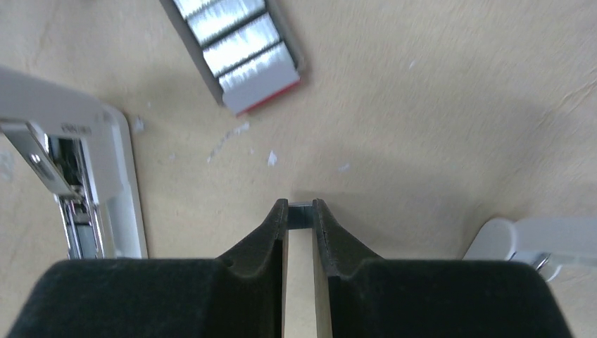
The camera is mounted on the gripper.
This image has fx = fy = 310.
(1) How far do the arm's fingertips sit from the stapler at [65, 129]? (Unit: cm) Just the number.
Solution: 10.1
